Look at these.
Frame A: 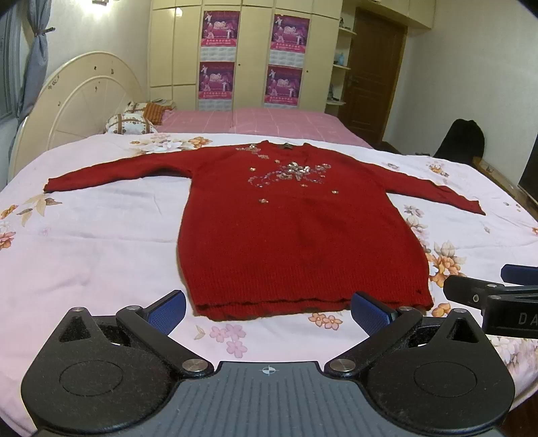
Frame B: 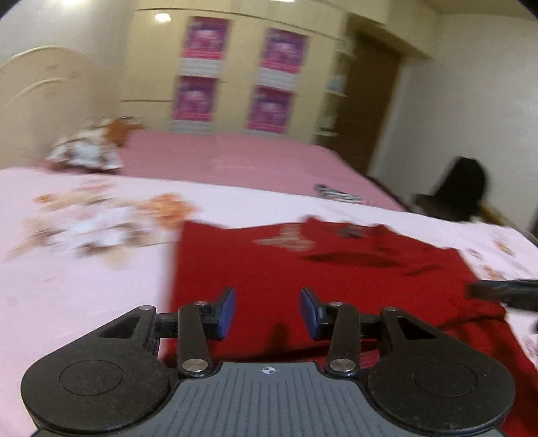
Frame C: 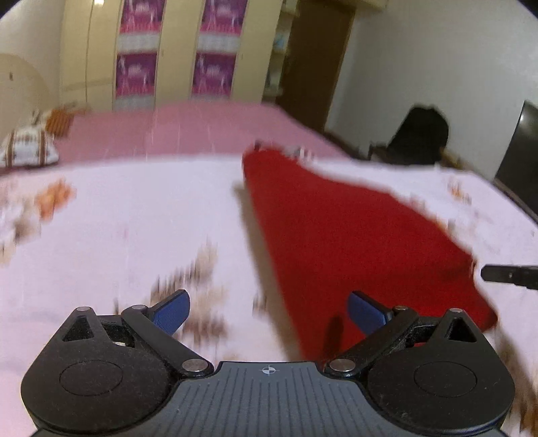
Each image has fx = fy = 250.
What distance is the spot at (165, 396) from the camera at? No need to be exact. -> about 2 inches
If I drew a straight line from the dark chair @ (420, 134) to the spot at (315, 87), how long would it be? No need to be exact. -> about 62 inches
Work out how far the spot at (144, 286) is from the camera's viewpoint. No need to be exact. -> about 8 inches
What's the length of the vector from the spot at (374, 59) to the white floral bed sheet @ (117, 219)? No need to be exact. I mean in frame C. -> about 128 inches
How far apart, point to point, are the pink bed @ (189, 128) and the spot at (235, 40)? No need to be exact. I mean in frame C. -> about 57 inches
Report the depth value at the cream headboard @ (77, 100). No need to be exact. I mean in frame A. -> about 42 inches
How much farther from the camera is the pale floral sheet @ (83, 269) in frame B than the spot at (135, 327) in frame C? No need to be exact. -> 5 inches
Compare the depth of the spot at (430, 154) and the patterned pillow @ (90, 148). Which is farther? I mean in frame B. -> the spot at (430, 154)
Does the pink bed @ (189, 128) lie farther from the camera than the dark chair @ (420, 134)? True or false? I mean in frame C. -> false
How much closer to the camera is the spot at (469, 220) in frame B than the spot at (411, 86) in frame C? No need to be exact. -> 10 inches
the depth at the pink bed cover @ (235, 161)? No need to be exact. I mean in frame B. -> about 48 inches
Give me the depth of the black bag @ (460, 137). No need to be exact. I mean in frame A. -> about 74 inches
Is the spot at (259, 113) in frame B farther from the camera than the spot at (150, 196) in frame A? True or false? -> true
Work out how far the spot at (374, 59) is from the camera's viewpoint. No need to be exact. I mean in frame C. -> about 91 inches
